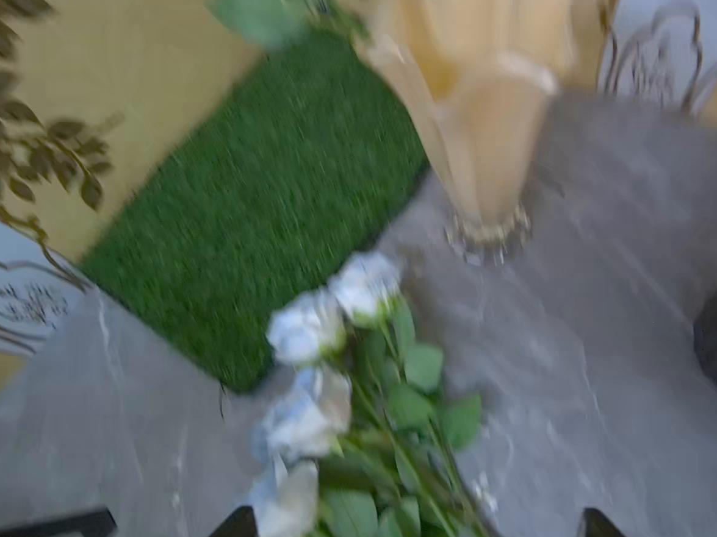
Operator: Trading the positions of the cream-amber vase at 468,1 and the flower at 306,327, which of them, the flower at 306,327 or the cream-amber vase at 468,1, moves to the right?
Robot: the flower
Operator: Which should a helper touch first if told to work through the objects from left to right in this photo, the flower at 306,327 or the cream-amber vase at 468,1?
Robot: the flower
